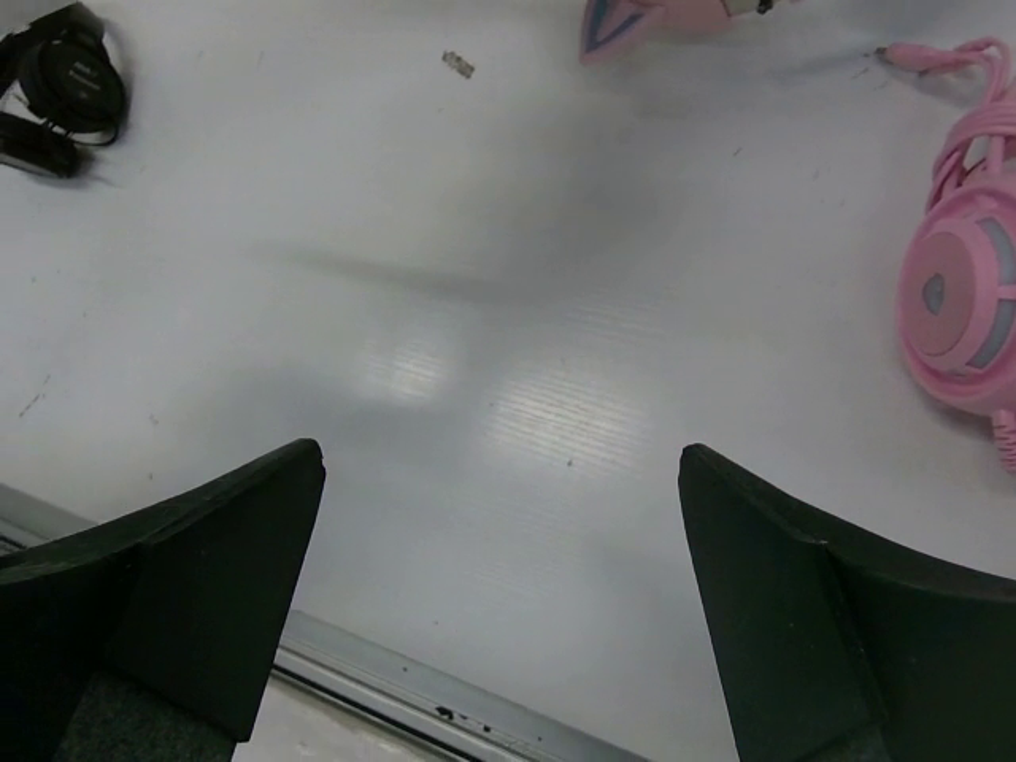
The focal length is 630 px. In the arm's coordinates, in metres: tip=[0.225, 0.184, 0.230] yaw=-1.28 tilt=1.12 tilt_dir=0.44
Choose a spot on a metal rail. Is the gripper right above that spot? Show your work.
Metal rail: pixel (397, 686)
Spot straight below the gripper: (633, 493)
Gap right in the picture ≈ -0.142 m
Gap up in the picture ≈ -0.111 m
Picture right, in the arm's axes = (cos(yaw), sin(yaw)) = (cos(-1.28), sin(-1.28)) = (0.287, -0.958)
Picture up, in the arm's axes = (-sin(yaw), cos(yaw)) = (0.958, 0.287)
Move = gap right × picture right + gap up × picture up = -0.142 × (0.287, -0.958) + (-0.111) × (0.958, 0.287) = (-0.147, 0.104) m
Goal = tip + move = (0.225, 0.184) + (-0.147, 0.104) = (0.078, 0.288) m
Length of the move = √((-0.147)² + 0.104²) = 0.180 m
Lined up (within 0.02 m)? 0.180 ≥ 0.02, so no
